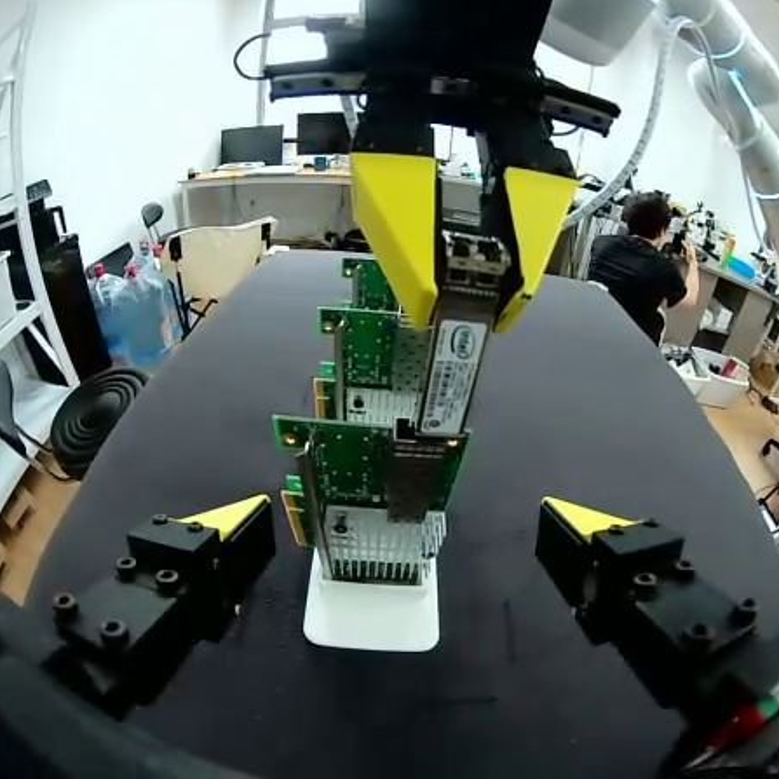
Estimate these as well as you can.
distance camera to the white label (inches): 4
